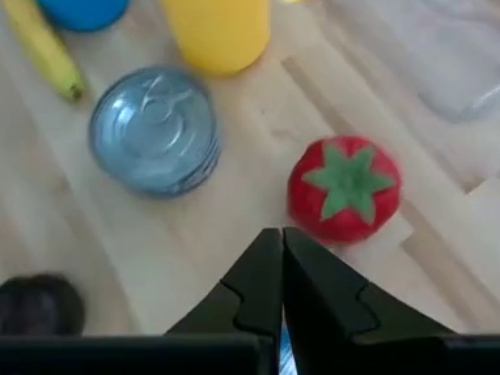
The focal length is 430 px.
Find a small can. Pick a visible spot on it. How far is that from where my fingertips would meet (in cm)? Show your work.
Where the fingertips would meet: at (289, 250), depth ≈ 10.9 cm
Small can: at (155, 141), depth ≈ 27.5 cm
Ahead = object depth - fingertip depth = 27.5 - 10.9 = 16.6 cm
Right of the fingertips ≈ -7.1 cm
Down from the fingertips ≈ -4.2 cm
Straight-line distance = sqrt(ahead^2 + right^2 + down^2) = sqrt(16.6^2 + (-7.1)^2 + (-4.2)^2) = 18.5 cm
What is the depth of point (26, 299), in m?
0.231
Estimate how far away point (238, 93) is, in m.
0.314
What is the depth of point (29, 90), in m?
0.327
